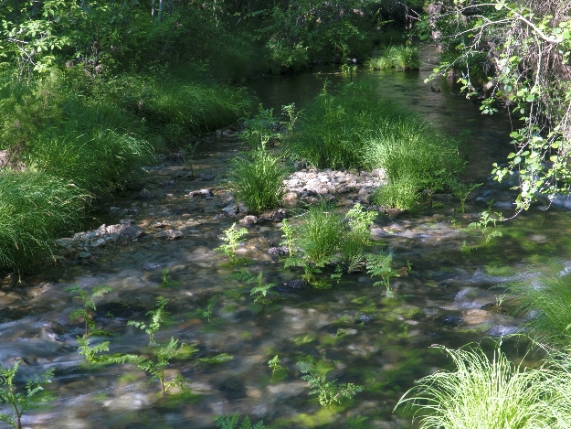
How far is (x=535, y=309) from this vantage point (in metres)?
5.79

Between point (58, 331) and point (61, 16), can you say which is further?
point (61, 16)

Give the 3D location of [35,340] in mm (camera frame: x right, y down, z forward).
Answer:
(-2223, 1123, 5924)

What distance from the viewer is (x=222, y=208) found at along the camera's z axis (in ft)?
32.2

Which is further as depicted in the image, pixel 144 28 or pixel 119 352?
pixel 144 28

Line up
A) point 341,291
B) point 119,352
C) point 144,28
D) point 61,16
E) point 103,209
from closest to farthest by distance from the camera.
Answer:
point 119,352 → point 341,291 → point 103,209 → point 61,16 → point 144,28

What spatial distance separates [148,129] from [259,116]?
2631 millimetres

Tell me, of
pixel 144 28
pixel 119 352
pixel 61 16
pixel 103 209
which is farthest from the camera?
pixel 144 28

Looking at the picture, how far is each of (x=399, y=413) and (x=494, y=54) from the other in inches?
423

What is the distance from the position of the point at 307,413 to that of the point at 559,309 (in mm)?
2218

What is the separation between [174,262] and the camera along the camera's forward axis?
7742 millimetres

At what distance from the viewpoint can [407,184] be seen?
9.56 metres

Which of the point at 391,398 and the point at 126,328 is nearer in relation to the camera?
the point at 391,398

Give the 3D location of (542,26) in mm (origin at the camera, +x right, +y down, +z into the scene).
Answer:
(2094, -1536, 5151)

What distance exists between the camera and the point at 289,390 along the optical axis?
198 inches

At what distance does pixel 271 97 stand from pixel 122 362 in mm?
15650

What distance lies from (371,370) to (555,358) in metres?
1.44

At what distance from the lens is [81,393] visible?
5088 mm

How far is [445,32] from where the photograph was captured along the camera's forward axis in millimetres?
15121

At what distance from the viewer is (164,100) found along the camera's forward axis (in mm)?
14671

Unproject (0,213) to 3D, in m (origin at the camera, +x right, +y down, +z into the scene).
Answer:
(-3.08, -0.01, 7.23)

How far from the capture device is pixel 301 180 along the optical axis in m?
11.0

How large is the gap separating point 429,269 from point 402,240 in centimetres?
107
